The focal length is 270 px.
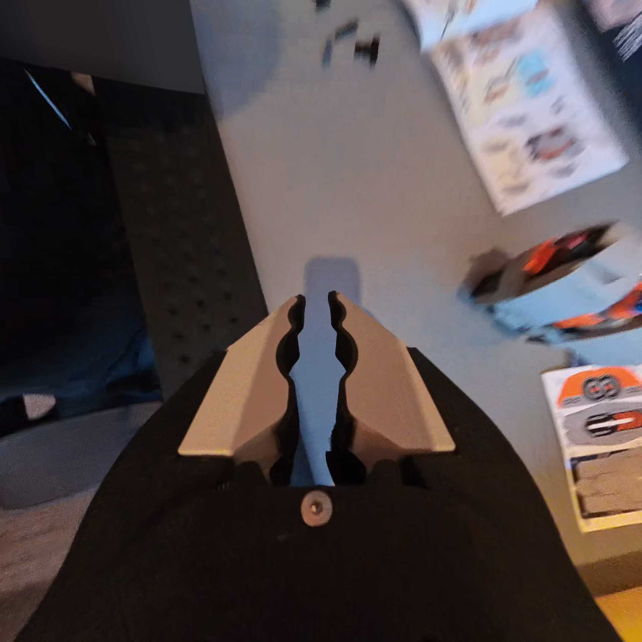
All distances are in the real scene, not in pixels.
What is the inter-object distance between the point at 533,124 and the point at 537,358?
221 millimetres

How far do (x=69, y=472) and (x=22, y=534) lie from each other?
1.029m

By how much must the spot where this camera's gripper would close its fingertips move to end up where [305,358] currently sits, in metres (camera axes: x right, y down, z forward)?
(-0.013, 0.047, 0.087)

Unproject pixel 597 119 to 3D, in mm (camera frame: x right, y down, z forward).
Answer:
(264, -193, 257)

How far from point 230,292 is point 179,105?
7.08 inches

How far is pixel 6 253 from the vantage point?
0.188 metres

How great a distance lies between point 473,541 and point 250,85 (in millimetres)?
363

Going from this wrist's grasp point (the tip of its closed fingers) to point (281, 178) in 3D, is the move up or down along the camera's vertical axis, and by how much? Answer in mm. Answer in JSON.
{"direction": "up", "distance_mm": 123}

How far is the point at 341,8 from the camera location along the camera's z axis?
0.275 metres

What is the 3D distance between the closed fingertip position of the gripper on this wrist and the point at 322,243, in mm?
114

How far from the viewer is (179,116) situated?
0.795 feet

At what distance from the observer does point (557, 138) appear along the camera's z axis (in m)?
0.256

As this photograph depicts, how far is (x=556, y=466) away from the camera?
228 millimetres

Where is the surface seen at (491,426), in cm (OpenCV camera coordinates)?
(4.4, 2.7, 6.9)

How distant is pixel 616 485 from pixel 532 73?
0.379 m

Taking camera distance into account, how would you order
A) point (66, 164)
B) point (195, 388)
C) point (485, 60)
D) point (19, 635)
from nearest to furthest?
point (19, 635)
point (195, 388)
point (66, 164)
point (485, 60)

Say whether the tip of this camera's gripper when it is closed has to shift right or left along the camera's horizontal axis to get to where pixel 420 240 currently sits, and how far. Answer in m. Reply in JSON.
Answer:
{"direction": "right", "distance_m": 0.094}

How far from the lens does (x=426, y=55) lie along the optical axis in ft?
0.877

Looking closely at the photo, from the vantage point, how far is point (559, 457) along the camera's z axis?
8.99 inches

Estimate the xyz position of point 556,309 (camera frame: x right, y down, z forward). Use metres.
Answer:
(0.129, -0.006, 0.147)

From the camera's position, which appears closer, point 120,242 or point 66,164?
point 66,164

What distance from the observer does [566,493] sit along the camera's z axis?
22.6 cm

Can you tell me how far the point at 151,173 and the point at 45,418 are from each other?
46.4 cm

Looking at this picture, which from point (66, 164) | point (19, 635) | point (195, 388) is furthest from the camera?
point (66, 164)

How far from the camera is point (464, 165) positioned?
10.09 inches

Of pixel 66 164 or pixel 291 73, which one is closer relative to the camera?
pixel 66 164

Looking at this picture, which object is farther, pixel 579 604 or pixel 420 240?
pixel 420 240
